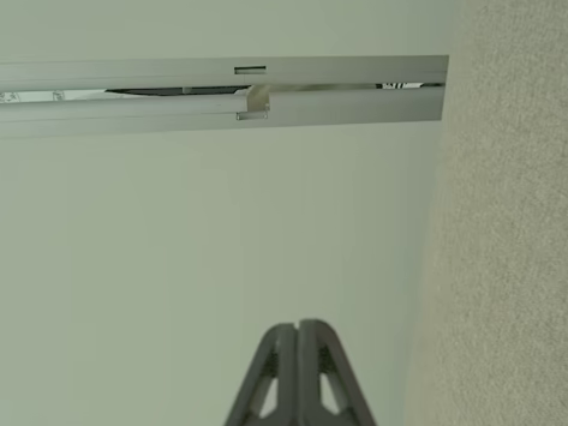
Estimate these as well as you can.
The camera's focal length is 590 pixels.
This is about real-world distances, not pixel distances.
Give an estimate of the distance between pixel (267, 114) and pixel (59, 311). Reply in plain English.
Pixel (267, 114) and pixel (59, 311) are 0.373 m apart.
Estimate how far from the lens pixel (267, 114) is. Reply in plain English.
In this image, the depth of pixel (267, 114) is roughly 0.684 m.
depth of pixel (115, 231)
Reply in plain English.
The camera sees pixel (115, 231) at a depth of 0.722 m.
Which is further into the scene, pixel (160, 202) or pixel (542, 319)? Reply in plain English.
Comparing pixel (160, 202) with pixel (542, 319), the object at greater depth is pixel (160, 202).
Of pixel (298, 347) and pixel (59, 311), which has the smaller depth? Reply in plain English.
Checking pixel (298, 347) against pixel (59, 311), the one with less depth is pixel (298, 347).
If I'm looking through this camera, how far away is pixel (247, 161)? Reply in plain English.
In this image, the depth of pixel (247, 161) is roughly 0.707 m.
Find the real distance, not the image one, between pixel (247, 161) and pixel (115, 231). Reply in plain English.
The direct distance between pixel (247, 161) and pixel (115, 231) works out to 0.183 m.
